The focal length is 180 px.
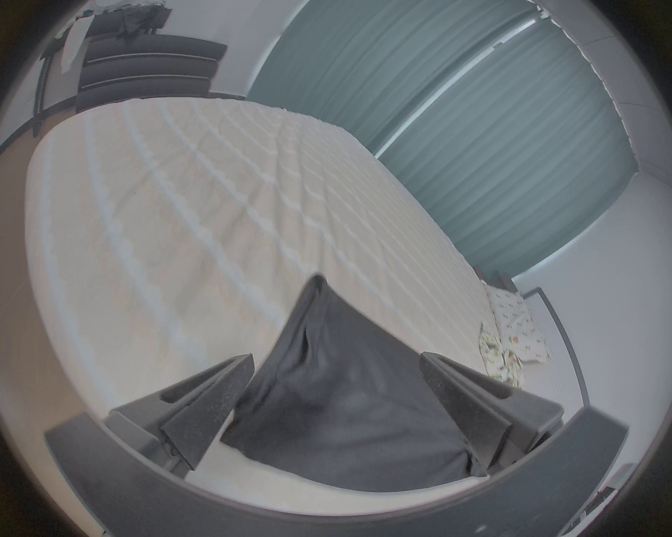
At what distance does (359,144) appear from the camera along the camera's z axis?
3.433ft

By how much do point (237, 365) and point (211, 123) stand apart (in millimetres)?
445

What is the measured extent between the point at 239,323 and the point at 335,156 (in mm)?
605

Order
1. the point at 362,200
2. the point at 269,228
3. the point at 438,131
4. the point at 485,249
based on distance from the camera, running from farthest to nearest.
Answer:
the point at 485,249 → the point at 438,131 → the point at 362,200 → the point at 269,228

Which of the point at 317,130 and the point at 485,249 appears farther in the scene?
the point at 485,249

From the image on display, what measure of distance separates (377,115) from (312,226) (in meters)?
1.517

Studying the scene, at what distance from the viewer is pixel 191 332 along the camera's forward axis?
0.390 ft

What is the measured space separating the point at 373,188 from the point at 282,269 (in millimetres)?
546

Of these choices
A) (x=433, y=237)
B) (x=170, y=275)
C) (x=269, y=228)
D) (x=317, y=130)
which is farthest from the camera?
(x=433, y=237)

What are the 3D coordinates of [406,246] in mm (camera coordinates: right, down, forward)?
(203, -65, 503)

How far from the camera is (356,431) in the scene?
142mm

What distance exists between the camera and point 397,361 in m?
0.229

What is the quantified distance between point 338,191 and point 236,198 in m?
0.259

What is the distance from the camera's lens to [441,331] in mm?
378

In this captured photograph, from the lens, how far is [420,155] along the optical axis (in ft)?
4.059

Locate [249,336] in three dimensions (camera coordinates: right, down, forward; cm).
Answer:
(-7.8, 6.1, 14.9)

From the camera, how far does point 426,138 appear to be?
1.145 metres

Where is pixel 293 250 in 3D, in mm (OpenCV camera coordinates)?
(-56, -24, 234)

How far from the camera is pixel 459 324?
0.482 m

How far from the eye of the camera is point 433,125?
1.068 meters

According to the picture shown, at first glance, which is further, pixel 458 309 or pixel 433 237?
pixel 433 237

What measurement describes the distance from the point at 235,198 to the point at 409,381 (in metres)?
0.349
